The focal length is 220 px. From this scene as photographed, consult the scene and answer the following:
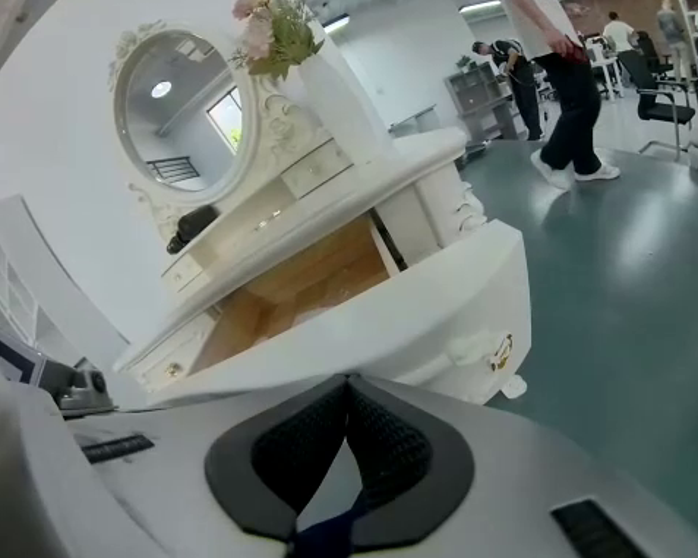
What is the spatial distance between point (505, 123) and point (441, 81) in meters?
1.231

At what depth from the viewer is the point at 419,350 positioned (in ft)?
0.367

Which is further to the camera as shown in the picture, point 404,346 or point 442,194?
point 442,194

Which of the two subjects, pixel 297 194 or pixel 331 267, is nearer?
pixel 331 267

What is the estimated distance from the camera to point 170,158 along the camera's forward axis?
3.677m

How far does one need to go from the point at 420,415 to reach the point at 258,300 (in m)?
0.433

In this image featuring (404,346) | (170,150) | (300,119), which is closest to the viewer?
(404,346)

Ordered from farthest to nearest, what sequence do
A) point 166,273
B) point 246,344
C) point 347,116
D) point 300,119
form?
point 166,273 → point 300,119 → point 246,344 → point 347,116

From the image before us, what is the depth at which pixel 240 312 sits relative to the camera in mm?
401

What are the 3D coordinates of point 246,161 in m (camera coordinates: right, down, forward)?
(-0.298, -0.334, 0.551)

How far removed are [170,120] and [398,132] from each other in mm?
4915

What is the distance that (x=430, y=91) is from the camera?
2.411 metres

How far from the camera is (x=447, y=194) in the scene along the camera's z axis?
0.270 meters

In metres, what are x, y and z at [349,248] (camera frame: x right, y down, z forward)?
(0.000, -0.050, 0.354)

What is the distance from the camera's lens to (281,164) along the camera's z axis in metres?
0.570

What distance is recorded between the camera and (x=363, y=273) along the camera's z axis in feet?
1.151

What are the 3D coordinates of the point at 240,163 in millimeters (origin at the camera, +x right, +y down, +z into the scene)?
(-316, -331, 551)

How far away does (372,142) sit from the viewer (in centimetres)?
33.6

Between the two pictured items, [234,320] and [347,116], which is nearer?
[347,116]

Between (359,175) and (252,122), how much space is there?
17.16 inches

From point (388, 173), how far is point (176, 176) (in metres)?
5.682

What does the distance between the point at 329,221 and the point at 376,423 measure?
0.215m

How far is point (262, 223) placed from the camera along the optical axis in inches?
22.26
